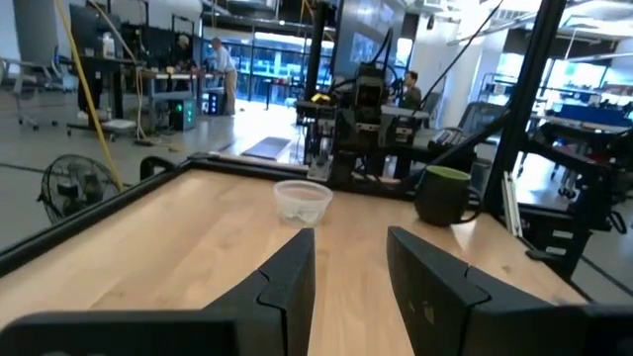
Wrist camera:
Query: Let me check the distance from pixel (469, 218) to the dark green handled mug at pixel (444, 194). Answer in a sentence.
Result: As the crow flies, pixel (469, 218) to the dark green handled mug at pixel (444, 194) is 3.2 in.
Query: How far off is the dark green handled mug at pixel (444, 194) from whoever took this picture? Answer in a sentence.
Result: Along the camera's viewing axis, the dark green handled mug at pixel (444, 194) is 24.3 in out.
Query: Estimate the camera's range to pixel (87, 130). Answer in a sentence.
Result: The camera's distance to pixel (87, 130) comes out to 167.4 in.
